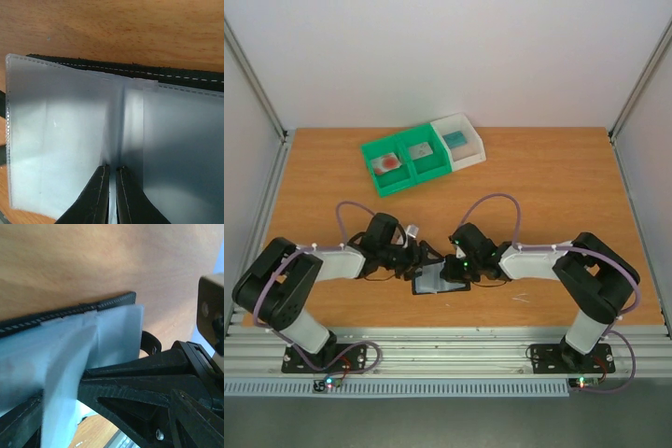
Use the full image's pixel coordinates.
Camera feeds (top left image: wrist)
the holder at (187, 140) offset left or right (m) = right: 0.03
